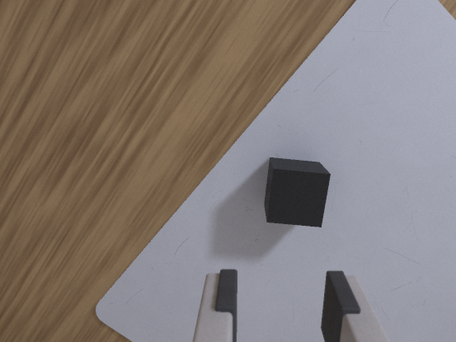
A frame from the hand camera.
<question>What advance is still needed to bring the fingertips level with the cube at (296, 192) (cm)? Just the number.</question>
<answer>8.3</answer>
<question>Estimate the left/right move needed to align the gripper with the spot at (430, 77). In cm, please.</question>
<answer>8.7 right</answer>
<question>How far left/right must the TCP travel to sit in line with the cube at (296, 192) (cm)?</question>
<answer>1.5 right</answer>
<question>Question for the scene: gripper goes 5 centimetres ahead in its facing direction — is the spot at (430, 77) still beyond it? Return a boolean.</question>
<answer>true</answer>
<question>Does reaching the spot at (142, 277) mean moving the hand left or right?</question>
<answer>left</answer>
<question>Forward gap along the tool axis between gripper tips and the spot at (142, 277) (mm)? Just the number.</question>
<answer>109</answer>
